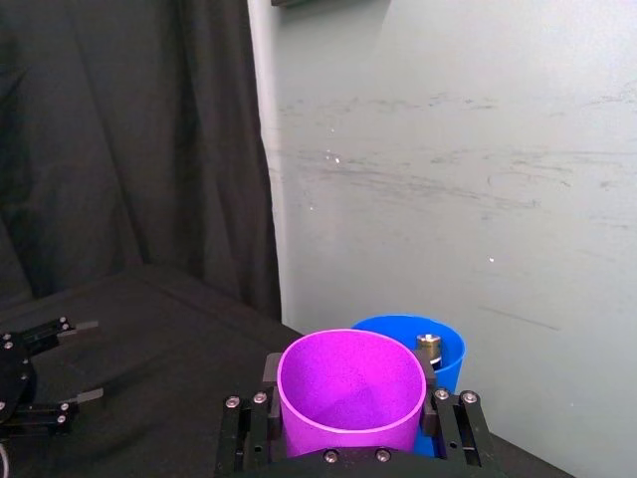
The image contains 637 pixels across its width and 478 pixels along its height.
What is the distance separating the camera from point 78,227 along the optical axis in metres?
0.727

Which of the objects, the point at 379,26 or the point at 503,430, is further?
the point at 503,430

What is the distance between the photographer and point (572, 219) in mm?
527

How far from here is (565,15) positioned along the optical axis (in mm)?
467

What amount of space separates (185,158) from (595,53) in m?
0.702

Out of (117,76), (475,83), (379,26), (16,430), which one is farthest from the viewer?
(117,76)

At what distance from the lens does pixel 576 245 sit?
533 mm

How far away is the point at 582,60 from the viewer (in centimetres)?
46.9

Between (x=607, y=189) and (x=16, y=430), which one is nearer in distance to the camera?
(x=16, y=430)

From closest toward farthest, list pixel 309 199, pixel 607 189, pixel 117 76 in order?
pixel 607 189 → pixel 117 76 → pixel 309 199

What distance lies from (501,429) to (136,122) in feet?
2.898

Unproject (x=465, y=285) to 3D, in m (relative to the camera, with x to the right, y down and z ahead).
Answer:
(0.254, 0.079, 0.671)

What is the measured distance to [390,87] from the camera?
0.657 m

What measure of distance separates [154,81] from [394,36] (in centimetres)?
44.4

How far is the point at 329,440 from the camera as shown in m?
0.120

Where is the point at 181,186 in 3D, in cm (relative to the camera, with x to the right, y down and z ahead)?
(-28.7, -11.2, 82.6)

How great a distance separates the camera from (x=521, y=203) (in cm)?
56.7

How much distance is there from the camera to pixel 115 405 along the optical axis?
436mm

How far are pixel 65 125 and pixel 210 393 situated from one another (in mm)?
538

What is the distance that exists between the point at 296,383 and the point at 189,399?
336 mm

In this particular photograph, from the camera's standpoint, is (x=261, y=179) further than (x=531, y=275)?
Yes

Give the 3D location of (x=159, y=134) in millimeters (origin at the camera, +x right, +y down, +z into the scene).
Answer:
(-310, -206, 767)

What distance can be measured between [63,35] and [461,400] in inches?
30.92
